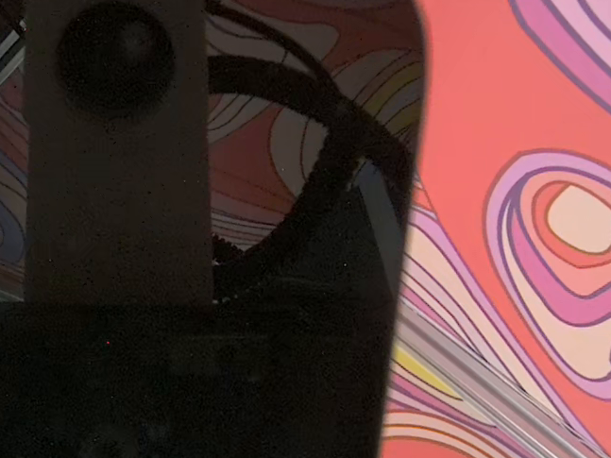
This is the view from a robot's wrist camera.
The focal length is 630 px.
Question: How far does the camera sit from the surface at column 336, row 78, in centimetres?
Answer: Approximately 7.4 centimetres

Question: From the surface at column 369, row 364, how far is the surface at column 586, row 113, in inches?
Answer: Approximately 18.8 inches

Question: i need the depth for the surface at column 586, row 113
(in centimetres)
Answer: Approximately 52.1 centimetres

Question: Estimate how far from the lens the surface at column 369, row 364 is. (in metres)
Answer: Approximately 0.081 metres

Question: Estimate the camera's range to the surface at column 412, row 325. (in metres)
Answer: Approximately 0.809 metres

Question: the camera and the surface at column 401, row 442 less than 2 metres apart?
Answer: Yes

